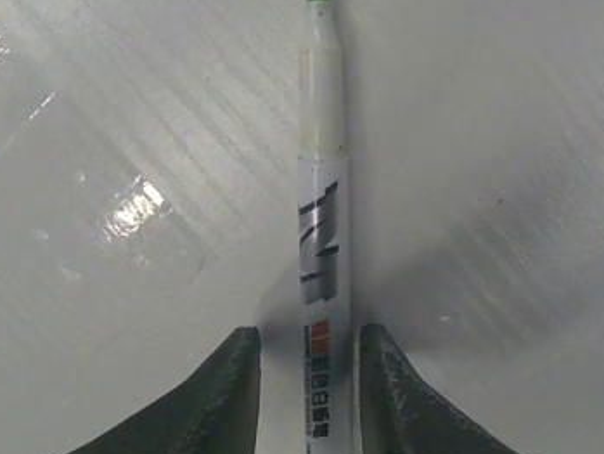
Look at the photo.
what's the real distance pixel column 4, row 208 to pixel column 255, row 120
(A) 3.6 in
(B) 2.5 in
(B) 2.5 in
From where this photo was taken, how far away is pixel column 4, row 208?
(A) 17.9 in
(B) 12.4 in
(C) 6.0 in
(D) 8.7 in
(C) 6.0 in
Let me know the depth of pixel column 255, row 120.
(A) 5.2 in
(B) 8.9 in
(A) 5.2 in
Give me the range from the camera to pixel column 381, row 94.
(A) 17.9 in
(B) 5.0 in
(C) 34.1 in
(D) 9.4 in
(B) 5.0 in
